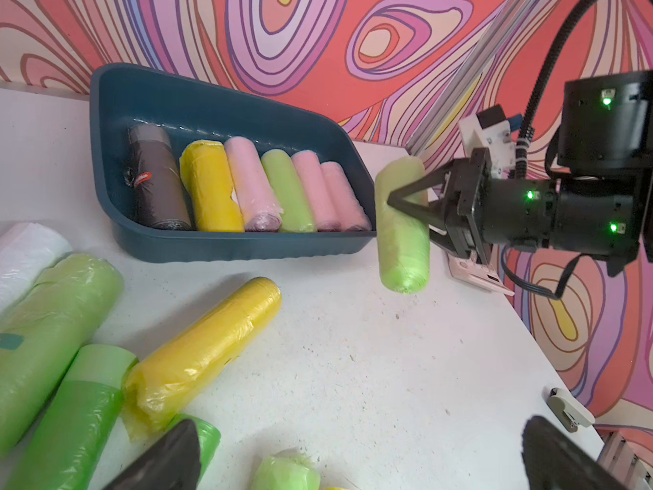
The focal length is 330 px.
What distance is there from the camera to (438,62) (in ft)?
2.29

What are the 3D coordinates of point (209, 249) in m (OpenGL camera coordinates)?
(-0.118, -0.005, -0.352)

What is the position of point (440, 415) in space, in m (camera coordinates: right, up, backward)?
(0.150, -0.209, -0.411)

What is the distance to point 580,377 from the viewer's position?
601 millimetres

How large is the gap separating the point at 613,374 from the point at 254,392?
2.130 feet

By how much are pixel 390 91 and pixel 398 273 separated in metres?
0.52

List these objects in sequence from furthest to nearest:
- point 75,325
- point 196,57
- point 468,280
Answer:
point 468,280
point 196,57
point 75,325

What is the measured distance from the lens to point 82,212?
0.37 meters

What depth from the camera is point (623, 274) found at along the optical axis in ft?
1.73

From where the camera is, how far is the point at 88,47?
455 millimetres

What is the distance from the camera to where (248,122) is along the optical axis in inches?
20.55

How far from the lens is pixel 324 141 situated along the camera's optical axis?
588 mm

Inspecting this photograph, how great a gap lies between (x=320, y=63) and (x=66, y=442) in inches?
23.06

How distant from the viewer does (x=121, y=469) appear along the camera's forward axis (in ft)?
0.86

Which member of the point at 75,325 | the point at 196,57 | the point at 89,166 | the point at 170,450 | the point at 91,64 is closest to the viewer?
the point at 170,450

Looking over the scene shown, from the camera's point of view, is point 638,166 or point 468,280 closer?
point 638,166

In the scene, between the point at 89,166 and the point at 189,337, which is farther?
the point at 89,166

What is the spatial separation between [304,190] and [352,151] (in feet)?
0.43

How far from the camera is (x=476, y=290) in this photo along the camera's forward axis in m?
0.61

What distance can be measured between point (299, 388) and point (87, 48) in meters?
0.48

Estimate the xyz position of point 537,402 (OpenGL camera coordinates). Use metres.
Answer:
(0.348, -0.243, -0.503)

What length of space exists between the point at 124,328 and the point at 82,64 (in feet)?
1.16

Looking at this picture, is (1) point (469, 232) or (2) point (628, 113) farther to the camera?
(1) point (469, 232)
